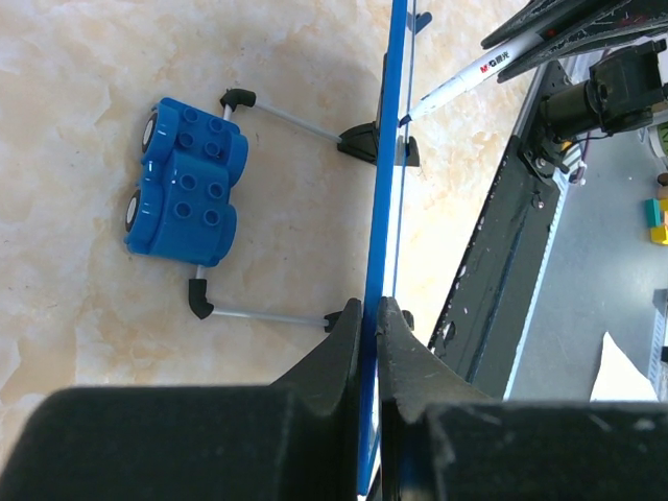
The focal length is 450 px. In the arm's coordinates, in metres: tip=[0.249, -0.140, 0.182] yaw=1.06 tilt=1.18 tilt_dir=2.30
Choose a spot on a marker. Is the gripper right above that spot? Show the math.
Marker: pixel (506, 52)
Going straight down, the gripper lands at: (203, 323)
Error right in the picture ≈ 0.071 m
Error up in the picture ≈ 0.119 m
Picture right, in the arm's axes = (cos(yaw), sin(yaw)) = (cos(1.06), sin(1.06)) = (0.489, 0.872)
Picture up, in the arm's axes = (-sin(yaw), cos(yaw)) = (-0.872, 0.489)
Move = error right · picture right + error up · picture up = 0.071 · (0.489, 0.872) + 0.119 · (-0.872, 0.489) = (-0.069, 0.120) m
New position = tip + move = (0.249, -0.140) + (-0.069, 0.120) = (0.180, -0.020) m
Distance to move = √((-0.069)² + 0.120²) = 0.138 m
Lined up (within 0.02 m)? 0.138 ≥ 0.02, so no
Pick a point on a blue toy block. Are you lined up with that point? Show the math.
Blue toy block: pixel (181, 221)
Going straight down, the gripper lands at: (203, 323)
Error right in the picture ≈ -0.029 m
Error up in the picture ≈ 0.051 m
Picture right, in the arm's axes = (cos(yaw), sin(yaw)) = (cos(1.06), sin(1.06)) = (0.489, 0.872)
Picture up, in the arm's axes = (-sin(yaw), cos(yaw)) = (-0.872, 0.489)
Move = error right · picture right + error up · picture up = -0.029 · (0.489, 0.872) + 0.051 · (-0.872, 0.489) = (-0.059, 0.000) m
New position = tip + move = (0.249, -0.140) + (-0.059, 0.000) = (0.190, -0.140) m
Distance to move = √((-0.059)² + 0.000²) = 0.059 m
Lined up (within 0.02 m)? 0.059 ≥ 0.02, so no
